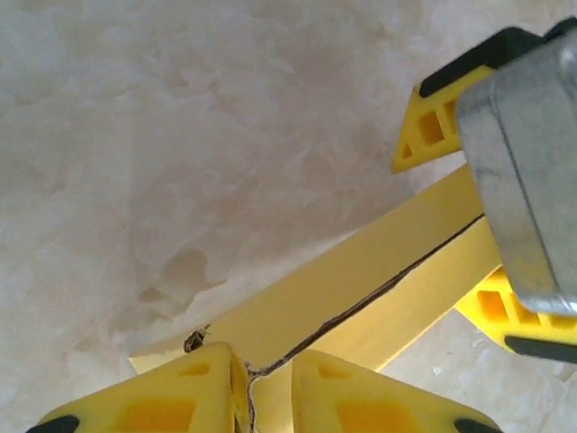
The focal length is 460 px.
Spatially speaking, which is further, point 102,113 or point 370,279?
point 102,113

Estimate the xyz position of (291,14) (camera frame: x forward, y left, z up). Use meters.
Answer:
(0.289, -0.002, 0.129)

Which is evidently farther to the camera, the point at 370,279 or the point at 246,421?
the point at 370,279

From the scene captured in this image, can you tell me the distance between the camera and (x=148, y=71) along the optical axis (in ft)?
0.794

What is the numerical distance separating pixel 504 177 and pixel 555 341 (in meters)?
0.090

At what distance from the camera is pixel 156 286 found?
0.230 meters

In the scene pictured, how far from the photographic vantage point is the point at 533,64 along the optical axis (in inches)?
2.68

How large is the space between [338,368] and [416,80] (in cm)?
28.8

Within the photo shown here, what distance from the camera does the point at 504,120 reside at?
72mm

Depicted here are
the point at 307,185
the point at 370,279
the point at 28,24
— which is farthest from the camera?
the point at 307,185

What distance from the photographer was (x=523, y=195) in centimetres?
7.4

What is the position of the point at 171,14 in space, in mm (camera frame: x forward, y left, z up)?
(252, 67, 115)

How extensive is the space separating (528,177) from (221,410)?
0.191 ft

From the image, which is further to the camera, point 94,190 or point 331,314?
point 94,190

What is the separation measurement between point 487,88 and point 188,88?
203mm

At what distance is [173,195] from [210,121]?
0.158ft

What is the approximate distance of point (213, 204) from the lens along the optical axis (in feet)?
0.816

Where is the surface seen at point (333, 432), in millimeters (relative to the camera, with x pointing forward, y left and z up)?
(62, -6, -29)

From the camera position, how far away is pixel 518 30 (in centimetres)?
13.1

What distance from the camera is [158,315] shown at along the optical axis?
0.228 meters

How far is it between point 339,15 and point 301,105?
0.246ft

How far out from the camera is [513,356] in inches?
13.13

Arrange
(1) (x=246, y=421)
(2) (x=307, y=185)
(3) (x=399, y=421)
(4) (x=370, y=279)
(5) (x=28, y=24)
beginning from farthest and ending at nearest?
1. (2) (x=307, y=185)
2. (5) (x=28, y=24)
3. (4) (x=370, y=279)
4. (1) (x=246, y=421)
5. (3) (x=399, y=421)
